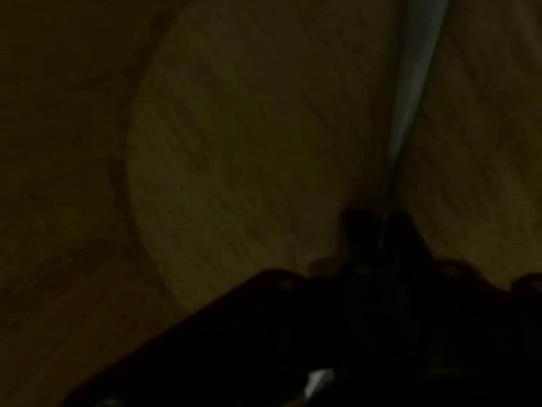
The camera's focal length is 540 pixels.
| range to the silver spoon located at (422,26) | 0.140 meters |
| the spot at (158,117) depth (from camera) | 0.156 meters |
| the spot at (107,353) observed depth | 0.166 meters |
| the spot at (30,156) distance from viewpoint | 0.122 meters |
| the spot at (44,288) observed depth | 0.144 meters |
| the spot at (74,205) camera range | 0.145 meters |
